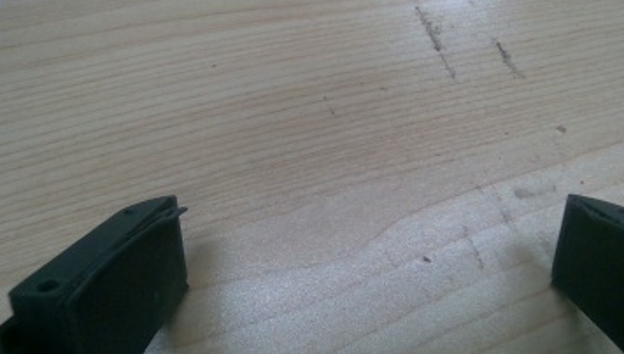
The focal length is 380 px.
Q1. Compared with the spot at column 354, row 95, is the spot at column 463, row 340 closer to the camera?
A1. Yes

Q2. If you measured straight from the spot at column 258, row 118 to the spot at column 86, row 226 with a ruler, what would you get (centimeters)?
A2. 6.7

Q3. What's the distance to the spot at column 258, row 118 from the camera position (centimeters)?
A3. 14.0

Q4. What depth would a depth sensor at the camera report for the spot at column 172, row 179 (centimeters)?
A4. 13.0

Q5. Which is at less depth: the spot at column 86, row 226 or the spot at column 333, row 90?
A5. spot at column 86, row 226

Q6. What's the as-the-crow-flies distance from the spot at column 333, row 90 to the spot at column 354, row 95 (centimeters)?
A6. 0.8

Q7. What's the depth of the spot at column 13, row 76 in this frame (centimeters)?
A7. 15.1

